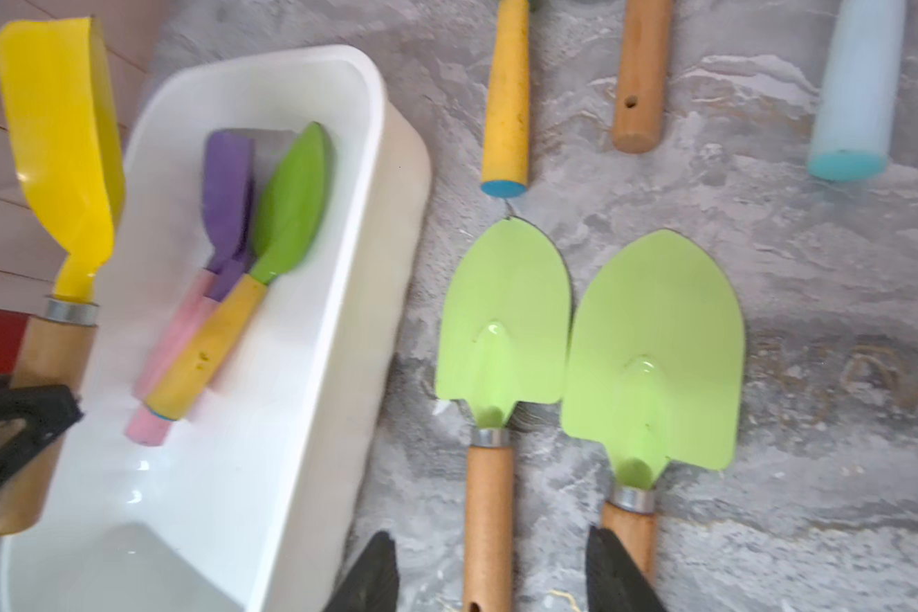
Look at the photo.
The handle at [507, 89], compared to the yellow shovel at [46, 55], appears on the right side in the image.
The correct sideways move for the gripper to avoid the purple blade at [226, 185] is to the right.
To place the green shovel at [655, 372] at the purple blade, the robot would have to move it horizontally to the left in the image.
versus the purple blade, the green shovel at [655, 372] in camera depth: closer
